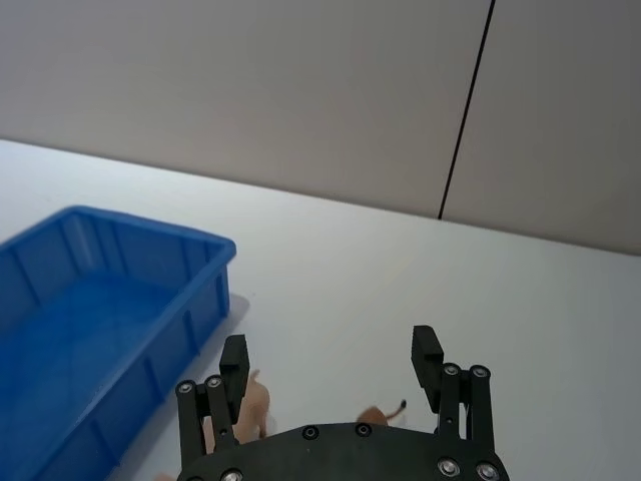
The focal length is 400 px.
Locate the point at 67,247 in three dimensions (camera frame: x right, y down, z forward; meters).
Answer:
(-0.235, 0.006, 0.367)

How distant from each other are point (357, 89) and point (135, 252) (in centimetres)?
31.0

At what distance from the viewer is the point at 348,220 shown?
512mm

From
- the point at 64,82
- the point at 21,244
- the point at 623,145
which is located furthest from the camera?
the point at 64,82

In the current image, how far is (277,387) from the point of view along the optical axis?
0.989ft

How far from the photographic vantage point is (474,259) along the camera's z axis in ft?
1.487

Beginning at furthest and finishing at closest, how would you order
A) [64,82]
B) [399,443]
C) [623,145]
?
[64,82], [623,145], [399,443]

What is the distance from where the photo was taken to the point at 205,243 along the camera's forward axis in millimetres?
336

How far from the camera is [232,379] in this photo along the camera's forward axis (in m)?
0.153

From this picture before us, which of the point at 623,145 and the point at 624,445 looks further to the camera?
the point at 623,145

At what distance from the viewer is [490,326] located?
36.5 cm

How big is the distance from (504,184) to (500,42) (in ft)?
0.528

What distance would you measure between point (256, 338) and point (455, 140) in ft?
1.069

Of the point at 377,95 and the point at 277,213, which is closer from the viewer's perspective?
the point at 377,95

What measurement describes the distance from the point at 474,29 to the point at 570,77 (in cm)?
11.0

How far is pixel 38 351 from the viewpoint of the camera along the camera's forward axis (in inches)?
12.29

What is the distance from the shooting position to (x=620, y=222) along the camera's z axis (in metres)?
0.459

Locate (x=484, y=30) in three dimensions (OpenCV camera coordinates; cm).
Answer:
(17.2, -22.0, 40.8)

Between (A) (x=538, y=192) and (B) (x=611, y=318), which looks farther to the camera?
(A) (x=538, y=192)

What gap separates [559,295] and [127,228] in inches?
16.93

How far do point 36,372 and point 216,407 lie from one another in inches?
9.49

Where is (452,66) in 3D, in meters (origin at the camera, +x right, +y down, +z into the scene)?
(0.147, -0.192, 0.432)

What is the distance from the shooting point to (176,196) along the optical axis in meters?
0.544
